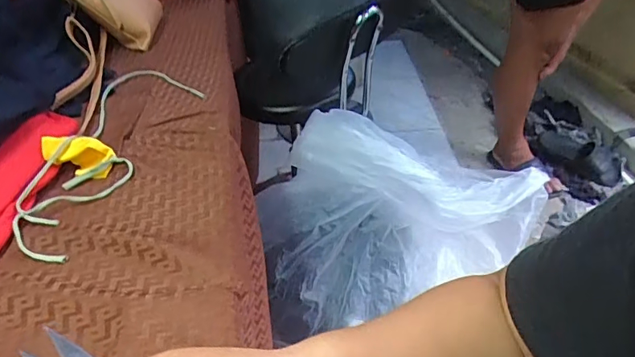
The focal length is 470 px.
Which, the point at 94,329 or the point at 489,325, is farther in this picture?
the point at 94,329

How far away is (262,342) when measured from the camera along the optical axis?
69.0 centimetres

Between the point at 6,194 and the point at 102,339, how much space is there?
0.247 meters

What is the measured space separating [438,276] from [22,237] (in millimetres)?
749

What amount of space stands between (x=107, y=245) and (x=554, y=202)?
4.575 feet

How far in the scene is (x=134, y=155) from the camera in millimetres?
645

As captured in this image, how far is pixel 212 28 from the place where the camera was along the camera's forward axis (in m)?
0.981

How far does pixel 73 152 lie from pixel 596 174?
1599 millimetres

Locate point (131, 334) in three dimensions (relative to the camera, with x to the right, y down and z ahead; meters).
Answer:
(-0.160, 0.135, 0.404)

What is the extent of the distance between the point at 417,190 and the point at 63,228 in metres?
0.623

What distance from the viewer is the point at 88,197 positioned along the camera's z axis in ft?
1.874

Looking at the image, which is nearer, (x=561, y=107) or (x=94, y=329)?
(x=94, y=329)

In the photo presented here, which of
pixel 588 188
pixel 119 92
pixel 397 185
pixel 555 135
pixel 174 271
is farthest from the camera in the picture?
pixel 555 135

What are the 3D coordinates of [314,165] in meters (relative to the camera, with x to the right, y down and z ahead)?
(-0.006, -0.028, 0.989)

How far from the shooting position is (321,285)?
3.085 feet

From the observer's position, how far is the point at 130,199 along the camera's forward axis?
57.1cm

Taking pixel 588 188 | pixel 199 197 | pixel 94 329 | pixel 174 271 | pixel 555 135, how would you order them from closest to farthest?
1. pixel 94 329
2. pixel 174 271
3. pixel 199 197
4. pixel 588 188
5. pixel 555 135

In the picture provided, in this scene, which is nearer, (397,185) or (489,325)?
(489,325)

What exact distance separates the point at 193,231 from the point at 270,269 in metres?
0.480

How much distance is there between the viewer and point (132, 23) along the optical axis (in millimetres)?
923

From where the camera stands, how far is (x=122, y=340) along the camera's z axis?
40.0 centimetres

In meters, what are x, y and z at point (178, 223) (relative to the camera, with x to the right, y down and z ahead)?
(-0.159, 0.051, 0.536)

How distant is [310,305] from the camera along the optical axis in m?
0.936
